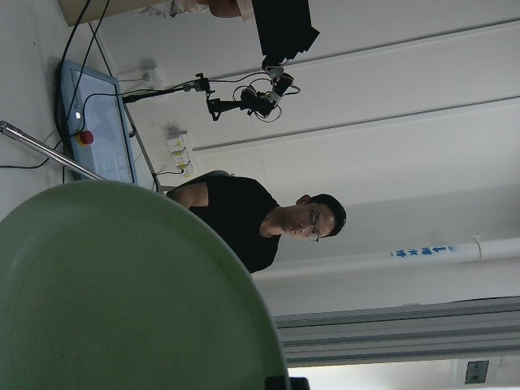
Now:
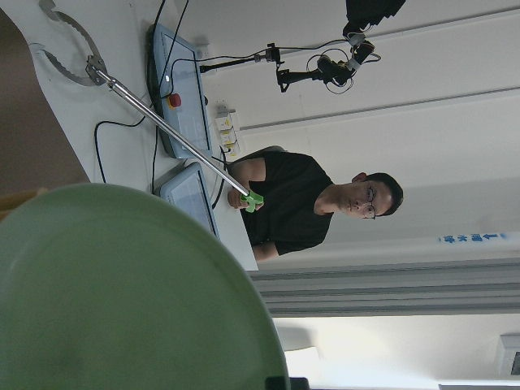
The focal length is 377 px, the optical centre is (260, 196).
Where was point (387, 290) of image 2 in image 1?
hidden
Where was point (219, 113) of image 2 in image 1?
[171, 134]
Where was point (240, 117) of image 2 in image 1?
[192, 138]
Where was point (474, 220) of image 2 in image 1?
[424, 233]
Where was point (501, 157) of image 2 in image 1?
[445, 172]
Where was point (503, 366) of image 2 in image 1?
[457, 375]
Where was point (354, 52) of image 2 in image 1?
[275, 84]
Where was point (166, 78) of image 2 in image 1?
[77, 115]
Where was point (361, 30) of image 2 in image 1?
[280, 64]
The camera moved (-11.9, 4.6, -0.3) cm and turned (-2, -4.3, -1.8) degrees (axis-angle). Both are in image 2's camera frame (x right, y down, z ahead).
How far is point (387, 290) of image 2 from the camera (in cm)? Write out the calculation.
In image 1: hidden, so can't triangulate
Estimated depth ≈ 43.8 cm
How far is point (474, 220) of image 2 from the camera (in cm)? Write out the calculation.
In image 1: (424, 233)
Lens distortion: small
With the camera's turn undone = (424, 233) rotated by (2, 4.3, 1.8) degrees = (457, 227)
Parallax in x = 457 − 474 = -17 px
Pixels from centre = 457 − 260 = 197 px
Depth = (focal length × move right − pixels from centre × move ahead) ÷ parallax = (377 × (-11.9) − 197 × (-0.3)) ÷ (-17) = (-4486.3 − (-59.1)) ÷ (-17) = -4427.2 ÷ (-17) = 260.4 cm
